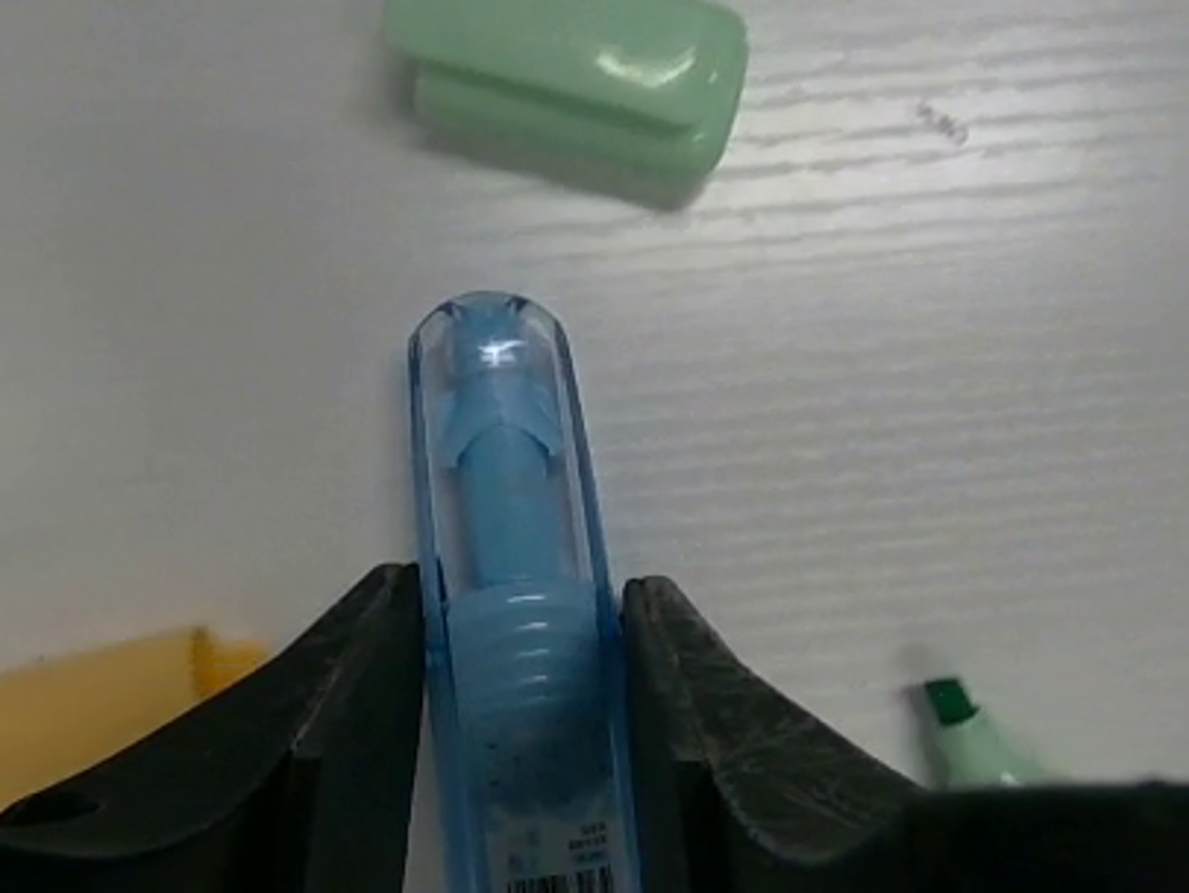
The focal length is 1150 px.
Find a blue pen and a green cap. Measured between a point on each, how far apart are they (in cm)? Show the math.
Blue pen: pixel (518, 591), depth: about 13.2 cm
Green cap: pixel (538, 54), depth: about 14.0 cm
Gap in the image plane: about 6.5 cm
Depth gap = 14.0 - 13.2 = 0.8 cm
Total distance = sqrt(gap in the image plane^2 + depth gap^2) = sqrt(6.5^2 + 0.8^2) = 6.5 cm
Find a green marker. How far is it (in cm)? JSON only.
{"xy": [976, 753], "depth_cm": 14.9}
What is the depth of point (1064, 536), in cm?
15.5
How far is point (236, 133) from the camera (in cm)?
15.4
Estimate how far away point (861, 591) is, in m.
0.15
